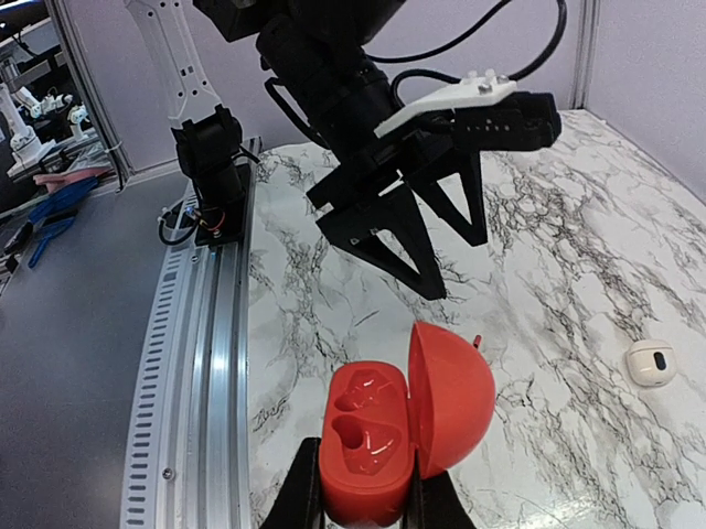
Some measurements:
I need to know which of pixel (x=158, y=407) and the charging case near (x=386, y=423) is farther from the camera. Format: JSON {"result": "pixel (x=158, y=407)"}
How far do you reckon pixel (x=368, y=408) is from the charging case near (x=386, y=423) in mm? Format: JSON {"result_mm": 7}
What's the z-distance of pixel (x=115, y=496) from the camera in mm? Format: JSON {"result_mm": 254}
